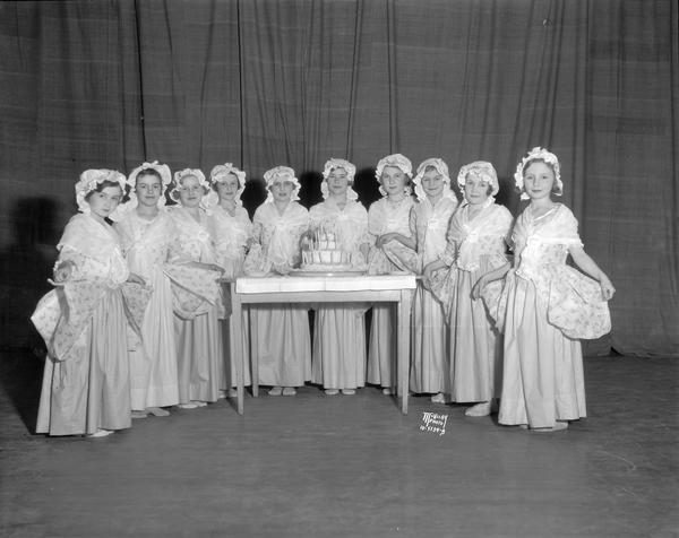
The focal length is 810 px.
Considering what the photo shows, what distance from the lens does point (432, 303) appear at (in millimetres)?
5352

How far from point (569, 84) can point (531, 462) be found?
160 inches

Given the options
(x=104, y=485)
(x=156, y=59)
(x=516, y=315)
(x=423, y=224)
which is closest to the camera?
(x=104, y=485)

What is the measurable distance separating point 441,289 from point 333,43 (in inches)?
107

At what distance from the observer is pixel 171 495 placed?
346cm

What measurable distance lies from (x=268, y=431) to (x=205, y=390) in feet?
2.73

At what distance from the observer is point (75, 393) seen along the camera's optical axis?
4.39 meters

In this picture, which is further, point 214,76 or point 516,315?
point 214,76

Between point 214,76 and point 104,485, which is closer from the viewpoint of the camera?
point 104,485

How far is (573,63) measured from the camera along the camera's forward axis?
6.89 m

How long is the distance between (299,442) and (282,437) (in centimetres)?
13

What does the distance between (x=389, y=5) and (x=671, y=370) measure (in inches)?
149

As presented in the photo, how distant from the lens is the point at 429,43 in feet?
22.5

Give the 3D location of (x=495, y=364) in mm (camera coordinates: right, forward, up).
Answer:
(962, 5000, -591)

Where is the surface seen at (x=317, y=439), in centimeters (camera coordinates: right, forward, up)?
(-12, 437, -92)

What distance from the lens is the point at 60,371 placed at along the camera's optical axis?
437cm

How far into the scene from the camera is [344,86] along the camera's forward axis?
6855 mm

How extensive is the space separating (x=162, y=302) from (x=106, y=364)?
67 cm

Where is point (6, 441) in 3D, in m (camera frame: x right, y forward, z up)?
(-1.80, 4.38, -0.93)

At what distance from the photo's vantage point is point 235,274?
5562 mm

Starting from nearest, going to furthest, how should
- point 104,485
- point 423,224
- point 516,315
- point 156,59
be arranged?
point 104,485 → point 516,315 → point 423,224 → point 156,59

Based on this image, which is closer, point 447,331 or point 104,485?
point 104,485

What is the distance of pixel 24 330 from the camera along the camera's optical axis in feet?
24.1
